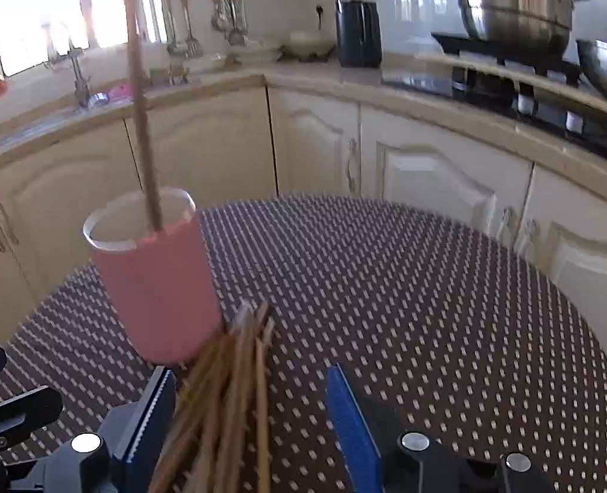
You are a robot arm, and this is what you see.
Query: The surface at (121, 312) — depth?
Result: 23.9 cm.
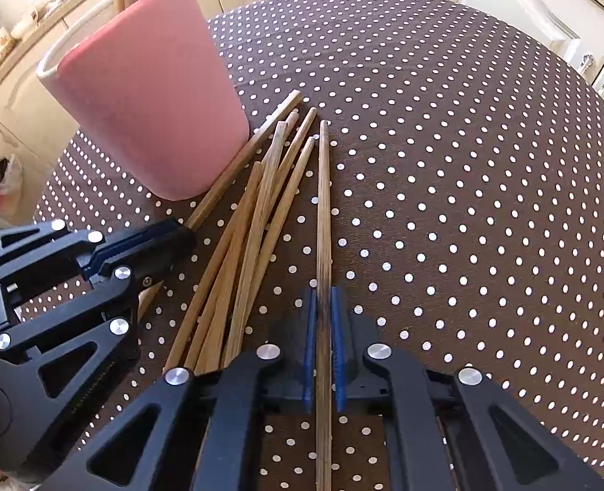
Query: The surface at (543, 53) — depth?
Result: 15.2 cm.
